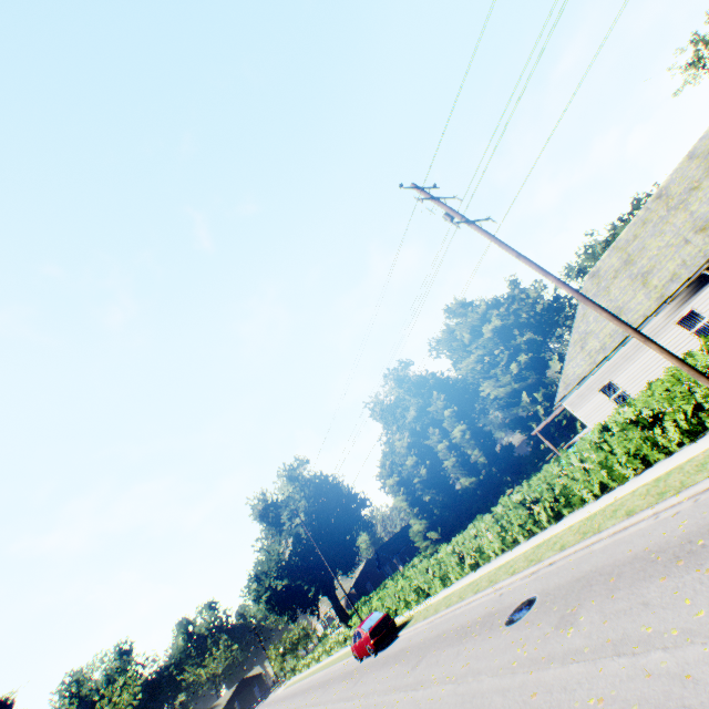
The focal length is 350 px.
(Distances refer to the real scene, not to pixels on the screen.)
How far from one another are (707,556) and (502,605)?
7149 millimetres

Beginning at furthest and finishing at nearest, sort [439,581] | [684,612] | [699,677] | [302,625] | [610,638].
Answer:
1. [302,625]
2. [439,581]
3. [610,638]
4. [684,612]
5. [699,677]

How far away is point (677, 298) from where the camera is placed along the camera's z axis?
16.3 metres

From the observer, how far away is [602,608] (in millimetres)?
6484

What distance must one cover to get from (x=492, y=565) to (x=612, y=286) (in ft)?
54.5

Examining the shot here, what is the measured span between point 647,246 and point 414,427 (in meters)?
42.9

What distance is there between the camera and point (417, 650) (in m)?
14.1

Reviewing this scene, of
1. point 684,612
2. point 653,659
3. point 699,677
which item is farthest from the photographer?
point 684,612

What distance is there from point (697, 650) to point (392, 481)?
39249mm

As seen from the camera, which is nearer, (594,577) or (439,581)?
(594,577)

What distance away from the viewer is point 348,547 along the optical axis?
51250 mm

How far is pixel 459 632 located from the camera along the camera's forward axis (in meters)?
11.9

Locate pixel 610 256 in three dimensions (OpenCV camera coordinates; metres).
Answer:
(15.57, -5.95, 21.52)

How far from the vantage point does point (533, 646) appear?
7.24 m

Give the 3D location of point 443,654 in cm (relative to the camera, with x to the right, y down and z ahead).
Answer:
(281, 944, 1117)

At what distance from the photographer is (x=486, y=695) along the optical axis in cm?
700

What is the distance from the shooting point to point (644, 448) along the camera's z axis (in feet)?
35.2

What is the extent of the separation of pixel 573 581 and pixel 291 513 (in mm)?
48093

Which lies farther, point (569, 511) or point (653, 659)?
point (569, 511)

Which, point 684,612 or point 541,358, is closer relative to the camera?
point 684,612

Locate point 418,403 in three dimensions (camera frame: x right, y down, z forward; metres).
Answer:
(11.11, 8.60, 61.84)

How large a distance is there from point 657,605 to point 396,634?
63.5 feet

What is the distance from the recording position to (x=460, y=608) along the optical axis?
14578mm
